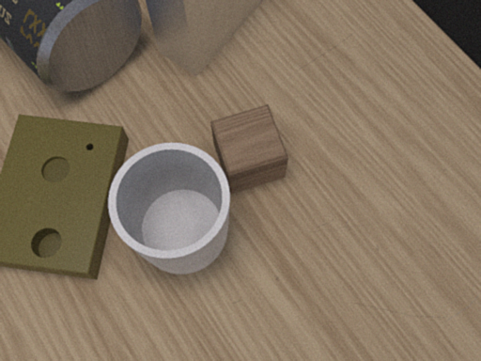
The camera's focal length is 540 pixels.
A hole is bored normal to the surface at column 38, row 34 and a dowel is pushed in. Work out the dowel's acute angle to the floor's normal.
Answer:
around 41 degrees
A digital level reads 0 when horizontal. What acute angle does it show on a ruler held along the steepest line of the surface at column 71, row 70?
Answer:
around 90 degrees
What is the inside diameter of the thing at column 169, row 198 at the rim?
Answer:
around 0.05 meters
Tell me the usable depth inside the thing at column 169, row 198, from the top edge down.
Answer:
around 0.05 meters
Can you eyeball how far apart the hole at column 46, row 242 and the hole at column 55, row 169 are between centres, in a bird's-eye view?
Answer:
around 0.04 meters
